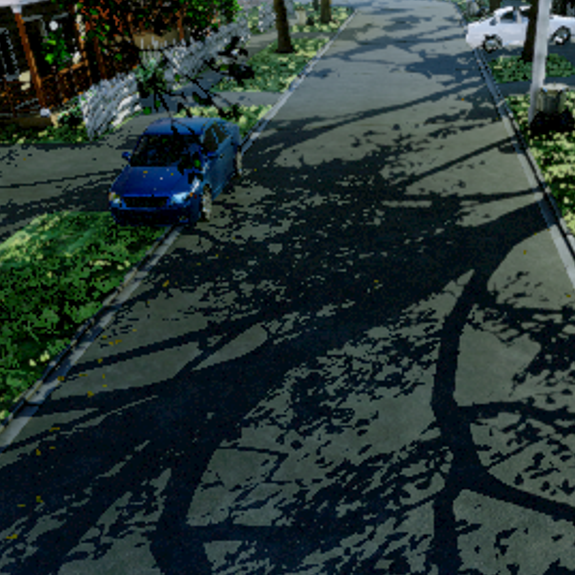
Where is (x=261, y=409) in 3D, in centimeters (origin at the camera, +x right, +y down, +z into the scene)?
(-27, 139, 757)

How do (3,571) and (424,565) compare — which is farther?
(3,571)

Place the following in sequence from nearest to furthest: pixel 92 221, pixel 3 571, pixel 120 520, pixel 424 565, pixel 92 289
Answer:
pixel 424 565, pixel 3 571, pixel 120 520, pixel 92 289, pixel 92 221

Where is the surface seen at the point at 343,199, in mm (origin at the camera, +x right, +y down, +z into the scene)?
(1150, -1648, 13934)

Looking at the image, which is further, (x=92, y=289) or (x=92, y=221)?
(x=92, y=221)

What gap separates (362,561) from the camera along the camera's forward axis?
17.7 feet

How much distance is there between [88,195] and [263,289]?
6.46 meters

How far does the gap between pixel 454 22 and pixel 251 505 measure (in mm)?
39128

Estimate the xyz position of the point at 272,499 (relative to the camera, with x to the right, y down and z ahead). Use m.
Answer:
(-0.13, 2.00, 6.21)

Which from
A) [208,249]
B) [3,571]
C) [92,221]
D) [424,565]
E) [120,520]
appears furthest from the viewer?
[92,221]

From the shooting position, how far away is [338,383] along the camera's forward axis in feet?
25.9

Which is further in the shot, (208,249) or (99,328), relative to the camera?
(208,249)

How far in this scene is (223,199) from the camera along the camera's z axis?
14643 millimetres

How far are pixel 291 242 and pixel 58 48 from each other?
1375 centimetres

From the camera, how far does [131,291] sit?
10.9 m

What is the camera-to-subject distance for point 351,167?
15922mm

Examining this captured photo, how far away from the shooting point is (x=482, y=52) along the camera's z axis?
29.5 metres

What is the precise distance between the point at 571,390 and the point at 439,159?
9.54 metres

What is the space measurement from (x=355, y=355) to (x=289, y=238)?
429 cm

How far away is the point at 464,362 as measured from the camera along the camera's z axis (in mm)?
8054

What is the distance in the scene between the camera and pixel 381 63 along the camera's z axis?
29104 mm

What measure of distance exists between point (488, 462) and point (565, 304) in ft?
12.0

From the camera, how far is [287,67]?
2981 cm
